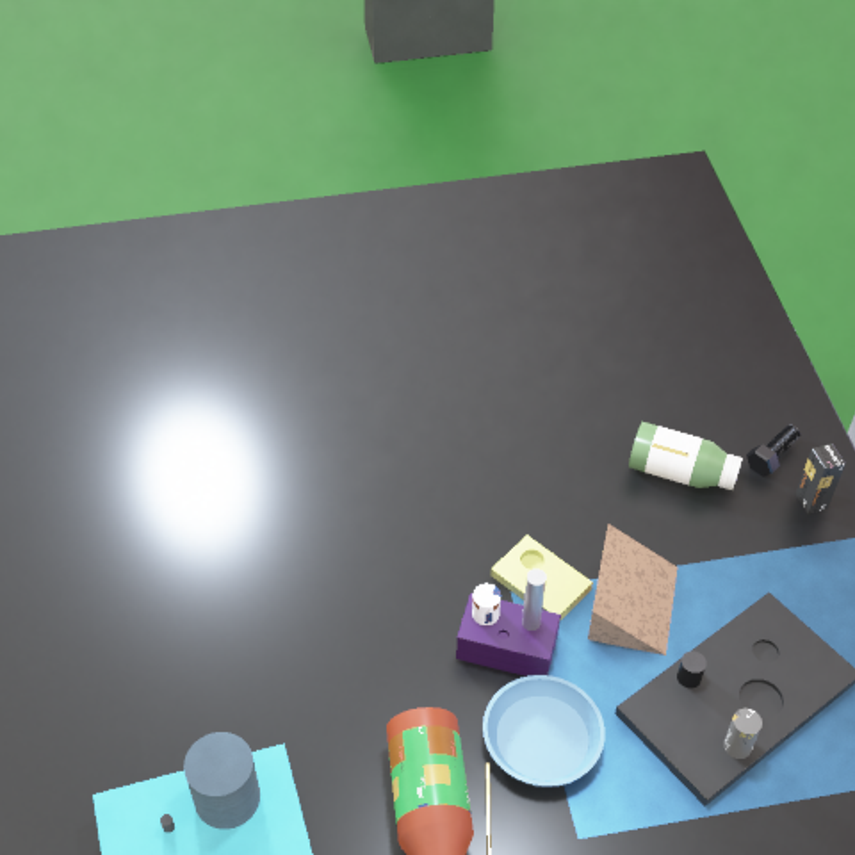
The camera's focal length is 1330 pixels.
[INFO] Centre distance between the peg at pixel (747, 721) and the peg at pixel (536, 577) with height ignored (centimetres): 18.0
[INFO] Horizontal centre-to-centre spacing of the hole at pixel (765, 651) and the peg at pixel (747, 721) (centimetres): 9.0
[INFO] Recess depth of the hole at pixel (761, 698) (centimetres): 0.5
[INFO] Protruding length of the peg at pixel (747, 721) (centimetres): 4.0
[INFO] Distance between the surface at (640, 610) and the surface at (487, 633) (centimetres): 13.2
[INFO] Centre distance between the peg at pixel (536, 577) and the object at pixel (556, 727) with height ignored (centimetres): 8.5
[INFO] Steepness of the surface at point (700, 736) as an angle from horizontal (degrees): 0
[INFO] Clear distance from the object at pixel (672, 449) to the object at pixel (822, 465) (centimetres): 5.2
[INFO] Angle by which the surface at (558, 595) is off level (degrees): 0
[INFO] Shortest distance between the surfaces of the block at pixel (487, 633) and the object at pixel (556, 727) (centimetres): 0.5
